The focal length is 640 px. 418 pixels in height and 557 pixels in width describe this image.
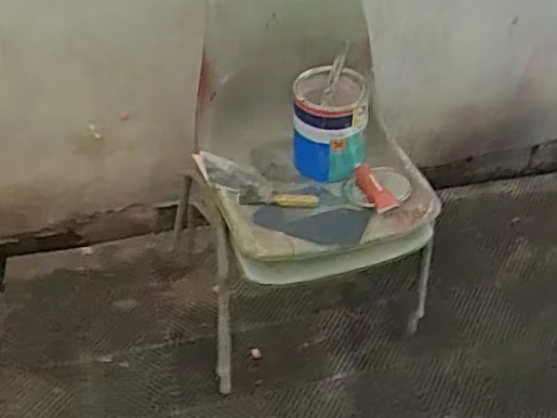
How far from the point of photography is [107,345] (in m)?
1.636

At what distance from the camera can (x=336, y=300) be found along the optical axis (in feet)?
5.776

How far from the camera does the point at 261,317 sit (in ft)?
5.725

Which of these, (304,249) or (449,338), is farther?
(449,338)

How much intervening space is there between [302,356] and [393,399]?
255 mm

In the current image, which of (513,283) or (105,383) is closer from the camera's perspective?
(105,383)

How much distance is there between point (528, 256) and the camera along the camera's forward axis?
6.464 feet

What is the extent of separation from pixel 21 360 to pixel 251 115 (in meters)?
0.814

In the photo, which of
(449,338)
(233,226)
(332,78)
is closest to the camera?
(233,226)

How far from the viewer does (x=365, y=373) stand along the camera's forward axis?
64.91 inches

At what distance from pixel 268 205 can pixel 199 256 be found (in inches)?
23.75

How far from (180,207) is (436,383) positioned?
3.035 ft

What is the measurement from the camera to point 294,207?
1.330m

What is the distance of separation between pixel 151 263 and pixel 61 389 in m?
0.445

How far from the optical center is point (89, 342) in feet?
5.351

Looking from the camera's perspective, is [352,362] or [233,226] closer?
[233,226]

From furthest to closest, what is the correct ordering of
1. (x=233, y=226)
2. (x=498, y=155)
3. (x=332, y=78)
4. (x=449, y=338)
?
(x=498, y=155) > (x=449, y=338) > (x=332, y=78) > (x=233, y=226)

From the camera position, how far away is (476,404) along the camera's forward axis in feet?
5.307

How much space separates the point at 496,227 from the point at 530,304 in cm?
28.6

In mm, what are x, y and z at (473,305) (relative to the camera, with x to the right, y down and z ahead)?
(561, 279, 1816)

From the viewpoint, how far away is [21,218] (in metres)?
1.895

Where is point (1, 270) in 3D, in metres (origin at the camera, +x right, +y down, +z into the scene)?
(-0.801, 0.177, 1.893)

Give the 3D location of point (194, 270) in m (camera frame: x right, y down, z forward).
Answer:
(-0.241, 0.175, 1.846)
